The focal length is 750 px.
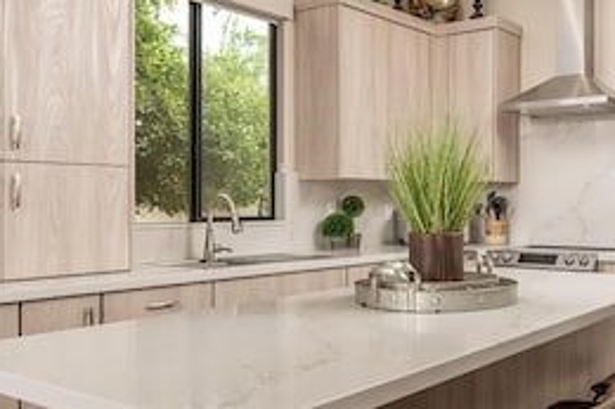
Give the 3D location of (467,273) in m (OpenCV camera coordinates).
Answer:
(0.45, 0.19, 2.08)

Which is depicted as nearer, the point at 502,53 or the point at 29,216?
the point at 29,216

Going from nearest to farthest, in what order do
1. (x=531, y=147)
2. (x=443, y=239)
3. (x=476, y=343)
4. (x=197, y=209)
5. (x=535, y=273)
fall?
(x=476, y=343)
(x=443, y=239)
(x=535, y=273)
(x=197, y=209)
(x=531, y=147)

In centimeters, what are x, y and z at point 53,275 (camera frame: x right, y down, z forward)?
(-92, 26, 304)

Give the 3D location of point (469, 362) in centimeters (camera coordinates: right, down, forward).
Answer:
(29, 29, 133)

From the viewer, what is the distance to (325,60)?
439 cm

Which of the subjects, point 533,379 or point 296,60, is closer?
point 533,379

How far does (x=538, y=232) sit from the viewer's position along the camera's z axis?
4.94 metres

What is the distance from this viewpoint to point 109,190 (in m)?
3.20

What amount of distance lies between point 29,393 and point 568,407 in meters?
1.44

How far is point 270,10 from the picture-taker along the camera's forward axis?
4.39 meters

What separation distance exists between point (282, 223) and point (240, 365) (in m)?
3.17

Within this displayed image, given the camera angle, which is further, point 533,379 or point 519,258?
point 519,258

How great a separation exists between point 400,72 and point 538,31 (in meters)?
1.03

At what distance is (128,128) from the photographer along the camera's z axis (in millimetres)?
3274

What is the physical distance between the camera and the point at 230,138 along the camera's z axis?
4335 mm

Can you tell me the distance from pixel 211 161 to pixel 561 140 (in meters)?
2.28

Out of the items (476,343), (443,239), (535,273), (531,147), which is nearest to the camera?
(476,343)

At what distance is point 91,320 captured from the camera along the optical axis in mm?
2909

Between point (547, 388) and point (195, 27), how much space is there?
2.74 m

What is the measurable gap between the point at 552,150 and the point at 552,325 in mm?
3547

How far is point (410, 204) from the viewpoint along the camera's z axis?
1934 mm

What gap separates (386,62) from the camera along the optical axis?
15.2 ft
